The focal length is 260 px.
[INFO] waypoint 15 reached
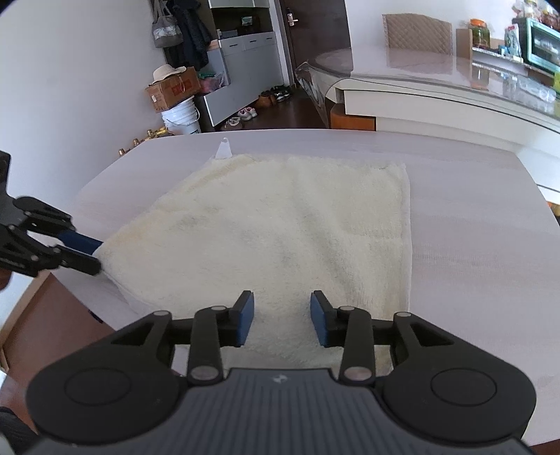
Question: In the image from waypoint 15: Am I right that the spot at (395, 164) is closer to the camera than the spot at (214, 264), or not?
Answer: No.

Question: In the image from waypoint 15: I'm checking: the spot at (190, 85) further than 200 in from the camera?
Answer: No.

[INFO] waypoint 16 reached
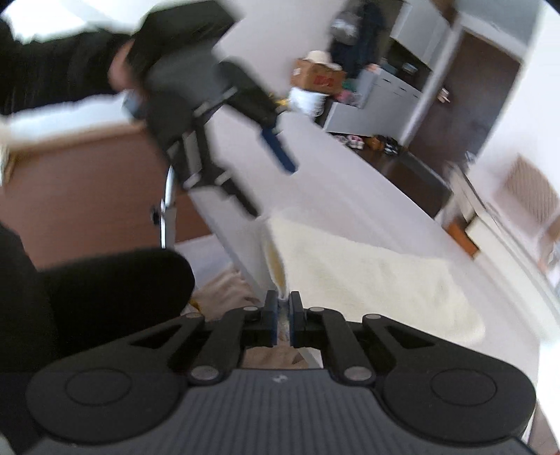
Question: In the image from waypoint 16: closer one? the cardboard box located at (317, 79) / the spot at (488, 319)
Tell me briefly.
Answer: Looks like the spot at (488, 319).

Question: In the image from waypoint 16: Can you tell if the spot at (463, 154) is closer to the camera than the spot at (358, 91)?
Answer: No.

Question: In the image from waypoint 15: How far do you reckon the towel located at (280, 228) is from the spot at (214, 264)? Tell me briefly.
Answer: My estimate is 2.7 in.

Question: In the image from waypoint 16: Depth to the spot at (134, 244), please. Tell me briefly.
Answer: The depth is 39.1 in.

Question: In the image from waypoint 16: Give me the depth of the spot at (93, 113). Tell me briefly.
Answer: 50.6 in, roughly.

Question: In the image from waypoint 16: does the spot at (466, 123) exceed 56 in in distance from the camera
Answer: Yes.

